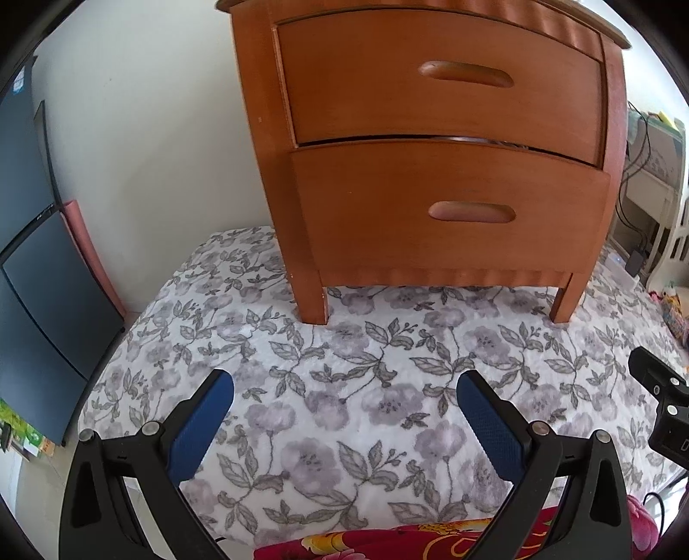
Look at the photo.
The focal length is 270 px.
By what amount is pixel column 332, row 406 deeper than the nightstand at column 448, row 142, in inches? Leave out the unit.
4.1

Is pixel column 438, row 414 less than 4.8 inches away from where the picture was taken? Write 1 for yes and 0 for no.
0

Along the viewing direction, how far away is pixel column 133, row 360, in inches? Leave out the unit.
15.7

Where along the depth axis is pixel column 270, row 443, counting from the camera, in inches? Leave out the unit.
11.0

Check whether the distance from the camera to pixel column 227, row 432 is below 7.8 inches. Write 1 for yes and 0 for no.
0

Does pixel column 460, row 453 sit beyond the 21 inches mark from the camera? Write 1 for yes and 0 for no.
0

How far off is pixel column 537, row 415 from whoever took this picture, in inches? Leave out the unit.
9.7

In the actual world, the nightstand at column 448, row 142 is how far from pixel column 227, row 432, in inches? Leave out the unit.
16.6

